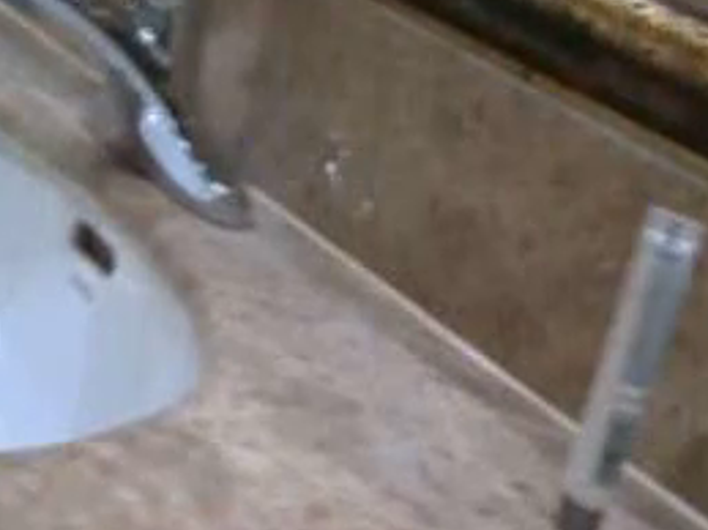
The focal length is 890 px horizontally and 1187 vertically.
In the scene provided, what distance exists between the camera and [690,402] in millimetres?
452

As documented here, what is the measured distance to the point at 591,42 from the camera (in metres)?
0.486

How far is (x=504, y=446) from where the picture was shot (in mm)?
440

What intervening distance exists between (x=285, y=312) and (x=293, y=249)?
10.1 cm

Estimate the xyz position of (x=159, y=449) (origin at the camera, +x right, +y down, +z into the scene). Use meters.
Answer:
(-0.070, 0.052, 0.338)

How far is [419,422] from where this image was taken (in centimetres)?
43.3

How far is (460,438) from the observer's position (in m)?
0.432

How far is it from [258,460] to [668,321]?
0.175 meters

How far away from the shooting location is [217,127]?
2.273ft

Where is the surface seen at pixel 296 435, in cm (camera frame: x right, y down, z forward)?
(-2.3, 5.5, 38.2)

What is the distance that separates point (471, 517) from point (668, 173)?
191 millimetres

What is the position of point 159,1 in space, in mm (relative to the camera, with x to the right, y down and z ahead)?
(-115, -118, 587)

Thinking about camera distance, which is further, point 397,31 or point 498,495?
point 397,31

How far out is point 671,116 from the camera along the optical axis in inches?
18.25

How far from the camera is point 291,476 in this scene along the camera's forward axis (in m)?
0.351

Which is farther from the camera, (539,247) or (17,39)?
(17,39)

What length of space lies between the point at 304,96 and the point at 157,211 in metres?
0.123

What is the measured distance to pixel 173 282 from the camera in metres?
0.512

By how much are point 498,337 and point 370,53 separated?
0.167 metres

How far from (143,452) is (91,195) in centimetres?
28.4
